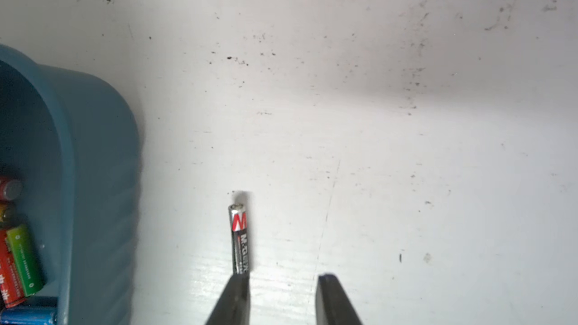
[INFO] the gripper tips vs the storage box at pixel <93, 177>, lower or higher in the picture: lower
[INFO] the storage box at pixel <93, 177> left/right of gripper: left
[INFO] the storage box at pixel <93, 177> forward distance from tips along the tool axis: 51mm
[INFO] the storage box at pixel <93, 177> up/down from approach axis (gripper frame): up: 3mm
